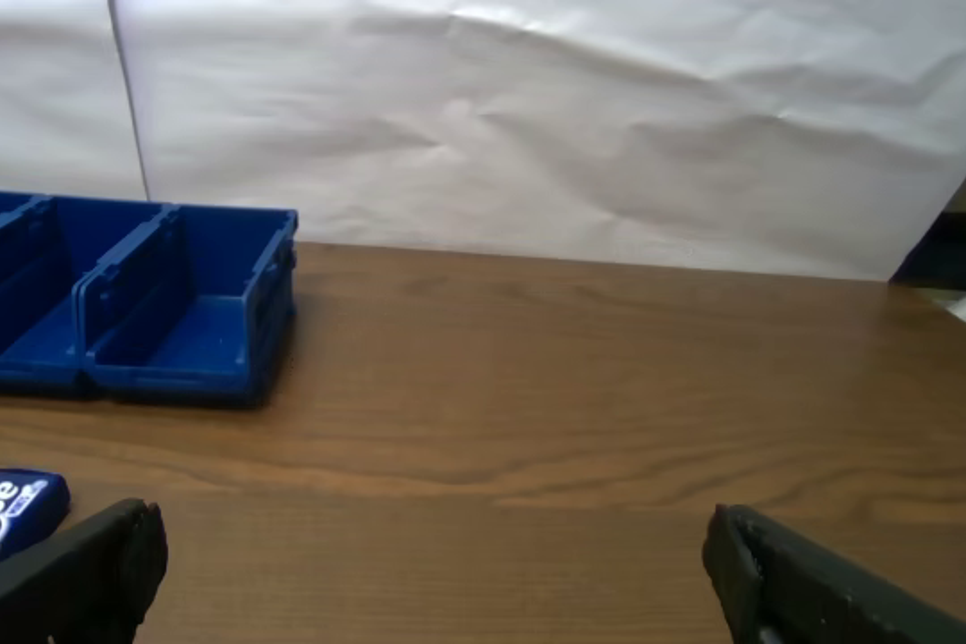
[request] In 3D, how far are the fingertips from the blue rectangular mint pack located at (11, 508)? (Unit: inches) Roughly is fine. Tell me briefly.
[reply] The blue rectangular mint pack located at (11, 508) lies roughly 10in from the fingertips.
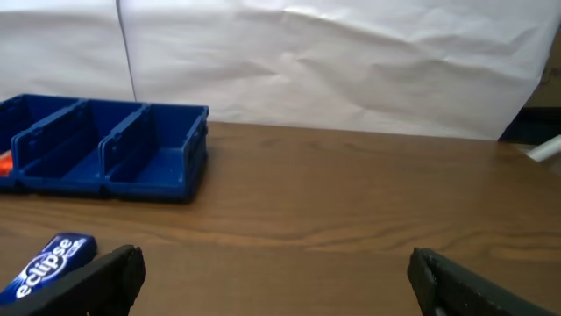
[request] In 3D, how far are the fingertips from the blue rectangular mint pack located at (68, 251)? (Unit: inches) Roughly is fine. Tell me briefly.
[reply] The blue rectangular mint pack located at (68, 251) lies roughly 11in from the fingertips.
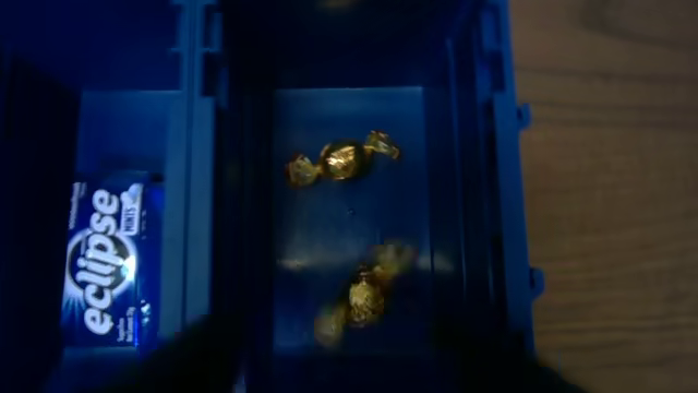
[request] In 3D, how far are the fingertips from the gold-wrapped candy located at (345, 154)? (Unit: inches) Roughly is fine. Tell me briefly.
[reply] The gold-wrapped candy located at (345, 154) lies roughly 4in from the fingertips.
